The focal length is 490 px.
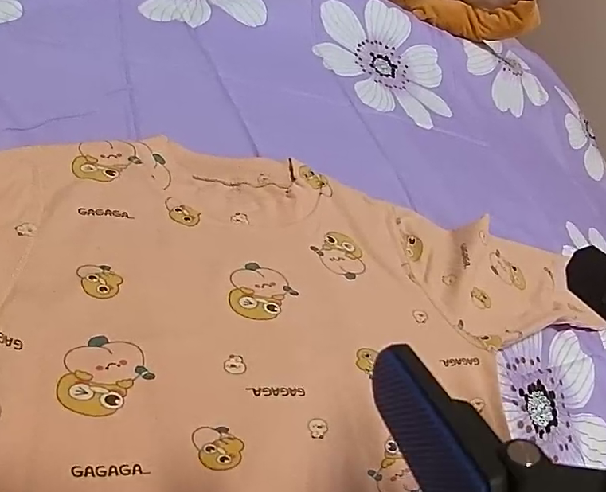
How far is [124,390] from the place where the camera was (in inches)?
8.37

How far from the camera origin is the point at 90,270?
246 millimetres

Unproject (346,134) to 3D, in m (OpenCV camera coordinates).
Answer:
(0.046, -0.110, 0.483)

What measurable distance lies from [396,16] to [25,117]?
59.5 cm

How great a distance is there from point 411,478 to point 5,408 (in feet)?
0.711

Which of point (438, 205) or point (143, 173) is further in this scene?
point (438, 205)

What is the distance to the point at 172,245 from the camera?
0.284 meters

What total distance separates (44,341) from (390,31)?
0.661 metres

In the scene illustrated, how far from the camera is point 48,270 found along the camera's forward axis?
0.759ft

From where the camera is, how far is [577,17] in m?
1.338

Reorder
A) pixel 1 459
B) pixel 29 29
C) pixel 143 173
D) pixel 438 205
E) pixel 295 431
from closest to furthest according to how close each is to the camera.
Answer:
pixel 1 459 → pixel 295 431 → pixel 143 173 → pixel 29 29 → pixel 438 205

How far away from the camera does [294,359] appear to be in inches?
10.70

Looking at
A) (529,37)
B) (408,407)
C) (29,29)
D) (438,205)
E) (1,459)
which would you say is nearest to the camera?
(408,407)

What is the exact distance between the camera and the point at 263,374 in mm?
256

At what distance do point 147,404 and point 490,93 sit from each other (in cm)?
74.6

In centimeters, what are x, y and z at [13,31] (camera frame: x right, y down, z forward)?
(-26.1, -20.2, 36.4)

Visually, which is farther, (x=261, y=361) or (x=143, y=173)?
(x=143, y=173)

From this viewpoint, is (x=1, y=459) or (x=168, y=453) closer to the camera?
(x=1, y=459)

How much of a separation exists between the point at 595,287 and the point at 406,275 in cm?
22.2

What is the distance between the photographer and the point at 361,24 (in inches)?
26.07

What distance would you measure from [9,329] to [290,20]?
1.761ft

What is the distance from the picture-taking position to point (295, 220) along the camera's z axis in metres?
0.345

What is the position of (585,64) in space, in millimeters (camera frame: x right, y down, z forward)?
(959, -542, 1322)
